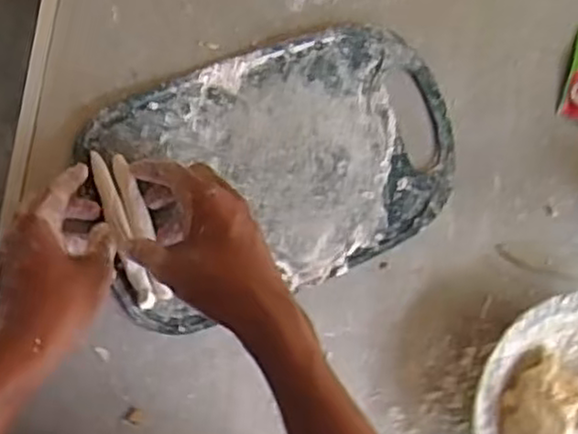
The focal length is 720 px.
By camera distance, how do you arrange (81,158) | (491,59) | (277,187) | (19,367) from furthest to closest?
(491,59)
(277,187)
(81,158)
(19,367)

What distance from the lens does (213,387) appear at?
0.549 meters

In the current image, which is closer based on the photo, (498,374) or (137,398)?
(137,398)

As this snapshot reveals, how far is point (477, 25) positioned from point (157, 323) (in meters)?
0.361

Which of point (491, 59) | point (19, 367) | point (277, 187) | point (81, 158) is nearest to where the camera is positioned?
point (19, 367)

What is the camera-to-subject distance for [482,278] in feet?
2.098

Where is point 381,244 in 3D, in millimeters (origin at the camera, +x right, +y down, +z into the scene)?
(73, 22, 598)

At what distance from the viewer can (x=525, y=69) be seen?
2.113 feet

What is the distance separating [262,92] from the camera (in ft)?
1.855

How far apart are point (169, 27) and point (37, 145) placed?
0.444ft

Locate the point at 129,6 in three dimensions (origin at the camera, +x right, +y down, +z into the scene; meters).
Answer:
(-0.120, -0.159, 0.536)

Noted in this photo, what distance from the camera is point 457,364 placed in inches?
24.66

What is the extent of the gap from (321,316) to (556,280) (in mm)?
214

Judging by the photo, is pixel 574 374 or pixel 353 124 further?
pixel 574 374

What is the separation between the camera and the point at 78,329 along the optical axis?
41.6 cm

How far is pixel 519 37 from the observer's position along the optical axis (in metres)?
0.641

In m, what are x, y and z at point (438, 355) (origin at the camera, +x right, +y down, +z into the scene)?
(0.123, 0.116, 0.620)

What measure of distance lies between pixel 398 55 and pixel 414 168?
0.304ft

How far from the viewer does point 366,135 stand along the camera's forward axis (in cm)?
59.5

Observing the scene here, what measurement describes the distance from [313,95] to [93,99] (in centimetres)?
17.3

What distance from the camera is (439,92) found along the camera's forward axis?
61.6cm

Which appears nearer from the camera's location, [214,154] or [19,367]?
[19,367]

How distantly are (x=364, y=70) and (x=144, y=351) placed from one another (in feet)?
0.923
